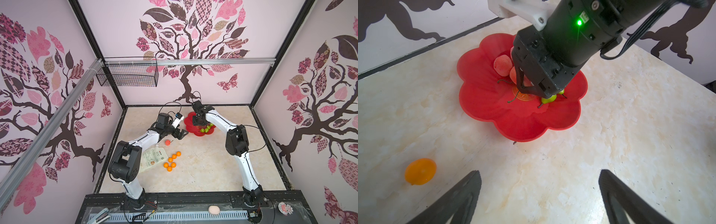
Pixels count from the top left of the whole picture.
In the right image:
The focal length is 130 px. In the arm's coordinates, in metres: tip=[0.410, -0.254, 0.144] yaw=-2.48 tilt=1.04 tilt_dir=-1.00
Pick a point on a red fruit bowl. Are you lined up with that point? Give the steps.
Red fruit bowl: at (481, 100)
Spot straight below the gripper: (525, 185)
Gap right in the picture ≈ -0.090 m
Gap up in the picture ≈ 0.126 m
Picture right, in the arm's axes = (cos(yaw), sin(yaw)) = (cos(-2.48), sin(-2.48)) = (-0.789, -0.614)
Picture up, in the arm's axes = (-sin(yaw), cos(yaw)) = (0.614, -0.789)
Move = gap right × picture right + gap up × picture up = -0.090 × (-0.789, -0.614) + 0.126 × (0.614, -0.789) = (0.148, -0.044) m
Goal = tip + move = (0.410, -0.254) + (0.148, -0.044) = (0.558, -0.298) m
Distance to move = √(0.148² + (-0.044)²) = 0.154 m
Lined up (within 0.02 m)? 0.154 ≥ 0.02, so no
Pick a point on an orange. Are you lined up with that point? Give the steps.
Orange: at (420, 171)
Spot straight below the gripper: (525, 185)
Gap right in the picture ≈ -0.144 m
Gap up in the picture ≈ 0.015 m
Picture right, in the arm's axes = (cos(yaw), sin(yaw)) = (cos(-2.48), sin(-2.48)) = (-0.789, -0.614)
Picture up, in the arm's axes = (-sin(yaw), cos(yaw)) = (0.614, -0.789)
Move = gap right × picture right + gap up × picture up = -0.144 × (-0.789, -0.614) + 0.015 × (0.614, -0.789) = (0.123, 0.077) m
Goal = tip + move = (0.410, -0.254) + (0.123, 0.077) = (0.533, -0.177) m
Distance to move = √(0.123² + 0.077²) = 0.145 m
Lined up (within 0.02 m)? 0.145 ≥ 0.02, so no
